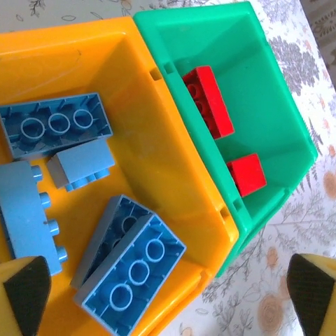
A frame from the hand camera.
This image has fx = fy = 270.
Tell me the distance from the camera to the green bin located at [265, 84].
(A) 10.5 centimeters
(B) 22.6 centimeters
(B) 22.6 centimeters
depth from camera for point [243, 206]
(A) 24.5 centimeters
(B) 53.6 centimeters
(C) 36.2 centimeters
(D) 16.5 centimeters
(D) 16.5 centimeters
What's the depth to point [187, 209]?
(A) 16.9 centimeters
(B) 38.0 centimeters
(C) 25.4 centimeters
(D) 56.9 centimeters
(A) 16.9 centimeters
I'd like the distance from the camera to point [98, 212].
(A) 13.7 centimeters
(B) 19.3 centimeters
(B) 19.3 centimeters
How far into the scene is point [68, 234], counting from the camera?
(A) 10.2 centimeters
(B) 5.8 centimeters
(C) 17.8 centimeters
(C) 17.8 centimeters
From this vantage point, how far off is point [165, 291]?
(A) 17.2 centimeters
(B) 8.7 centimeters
(A) 17.2 centimeters
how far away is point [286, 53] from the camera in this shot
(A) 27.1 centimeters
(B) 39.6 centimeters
(B) 39.6 centimeters
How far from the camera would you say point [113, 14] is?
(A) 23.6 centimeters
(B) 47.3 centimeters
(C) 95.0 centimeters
(A) 23.6 centimeters
